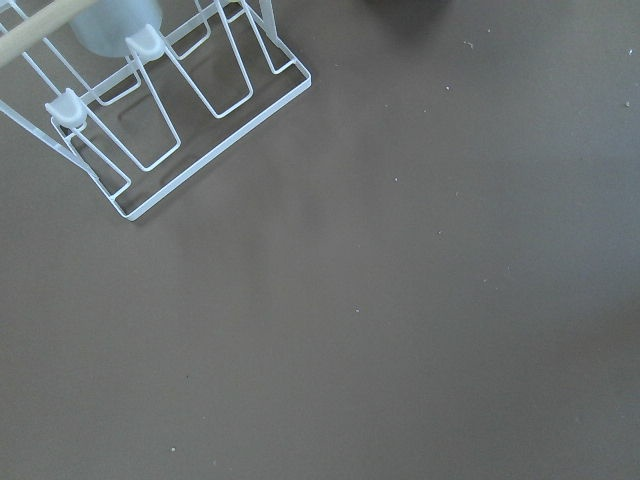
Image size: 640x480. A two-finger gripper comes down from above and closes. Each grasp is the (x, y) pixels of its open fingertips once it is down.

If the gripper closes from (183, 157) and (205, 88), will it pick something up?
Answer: No

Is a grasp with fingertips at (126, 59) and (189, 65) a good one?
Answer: Yes

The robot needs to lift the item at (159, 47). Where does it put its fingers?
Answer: [[146, 104], [158, 26]]

